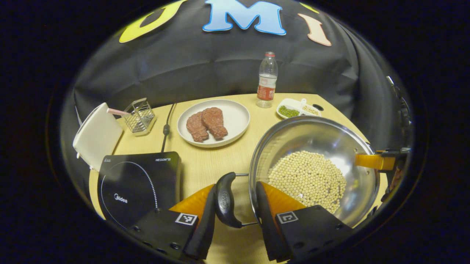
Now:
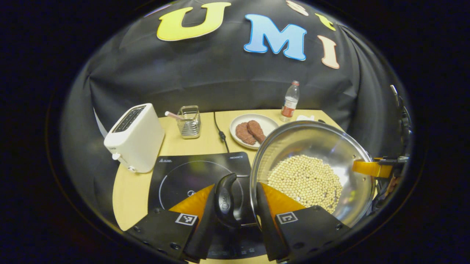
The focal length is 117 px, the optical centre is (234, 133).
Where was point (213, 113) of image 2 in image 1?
[174, 105]
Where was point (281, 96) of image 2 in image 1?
[259, 77]
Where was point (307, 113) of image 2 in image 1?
[296, 96]
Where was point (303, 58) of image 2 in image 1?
[282, 32]
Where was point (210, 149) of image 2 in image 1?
[153, 147]
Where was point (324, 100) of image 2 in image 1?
[319, 82]
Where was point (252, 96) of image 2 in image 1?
[219, 80]
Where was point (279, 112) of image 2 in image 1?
[255, 95]
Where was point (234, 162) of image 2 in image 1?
[157, 167]
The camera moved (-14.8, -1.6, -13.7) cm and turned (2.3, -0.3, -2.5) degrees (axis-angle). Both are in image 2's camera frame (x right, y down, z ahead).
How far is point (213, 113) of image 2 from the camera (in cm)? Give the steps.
Match in image 1: (174, 105)
Lens distortion: too large to triangulate
Depth ≈ 59.3 cm
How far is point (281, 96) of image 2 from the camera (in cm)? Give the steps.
Match in image 1: (259, 77)
Lens distortion: too large to triangulate
Depth ≈ 60.6 cm
